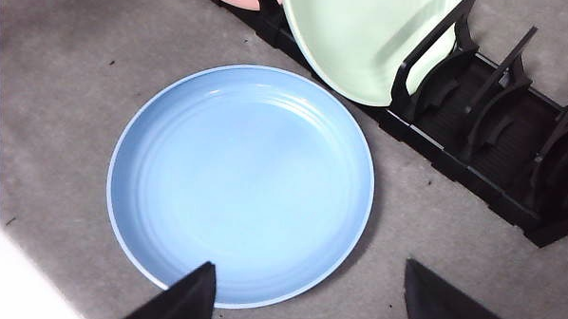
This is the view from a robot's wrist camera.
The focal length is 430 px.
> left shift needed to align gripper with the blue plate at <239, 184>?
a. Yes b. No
a
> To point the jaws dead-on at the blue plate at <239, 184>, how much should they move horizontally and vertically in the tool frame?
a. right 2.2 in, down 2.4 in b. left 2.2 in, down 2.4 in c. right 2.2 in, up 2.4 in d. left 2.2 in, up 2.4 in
b
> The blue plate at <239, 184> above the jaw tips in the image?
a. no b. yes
b
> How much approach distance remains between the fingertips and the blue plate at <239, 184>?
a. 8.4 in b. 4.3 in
a
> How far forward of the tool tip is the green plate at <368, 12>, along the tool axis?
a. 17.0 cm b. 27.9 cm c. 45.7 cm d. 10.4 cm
b
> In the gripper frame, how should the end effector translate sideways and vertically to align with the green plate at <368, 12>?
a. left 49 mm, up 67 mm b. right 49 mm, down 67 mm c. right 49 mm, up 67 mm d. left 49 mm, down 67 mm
c
